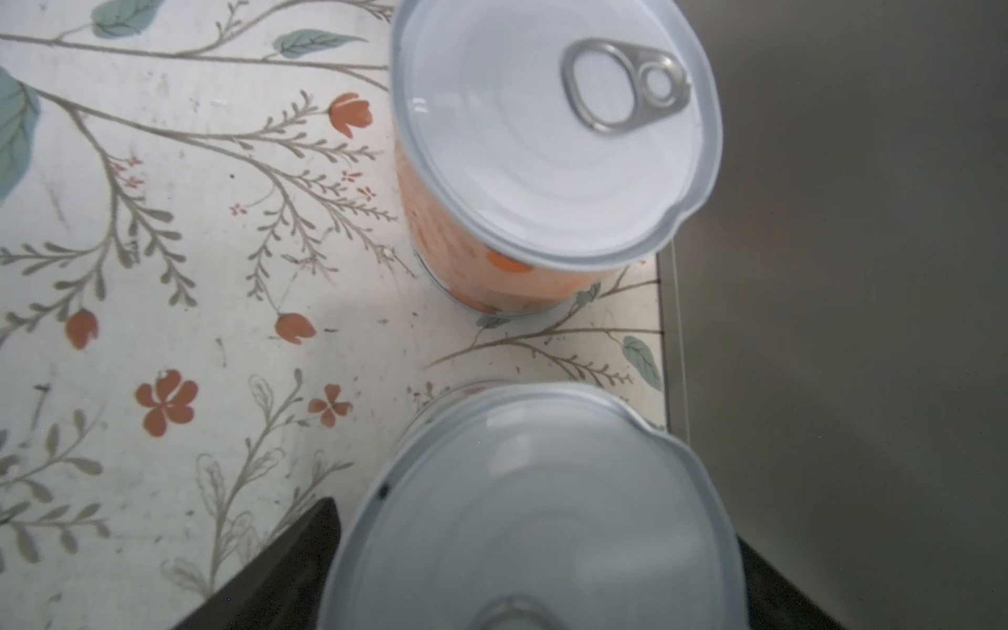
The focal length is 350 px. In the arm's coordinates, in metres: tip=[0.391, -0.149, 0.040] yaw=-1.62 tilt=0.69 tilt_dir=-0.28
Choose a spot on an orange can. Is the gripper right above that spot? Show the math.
Orange can: at (545, 147)
Where the gripper would land: (486, 493)
Gap right in the image: about 0.002 m
Gap up in the image: about 0.079 m
Image right, in the arm's axes = (cos(yaw), sin(yaw)) = (cos(-1.62), sin(-1.62)) = (-0.049, -0.999)
Image up, in the arm's axes = (-sin(yaw), cos(yaw)) = (0.999, -0.049)
Move = gap right * image right + gap up * image up = 0.002 * (-0.049, -0.999) + 0.079 * (0.999, -0.049) = (0.079, -0.006) m
New position = tip + move = (0.391, -0.149) + (0.079, -0.006) = (0.470, -0.155) m
Length of the move = sqrt(0.079^2 + (-0.006)^2) = 0.079 m
Lined up (within 0.02 m)? 0.079 >= 0.02, so no
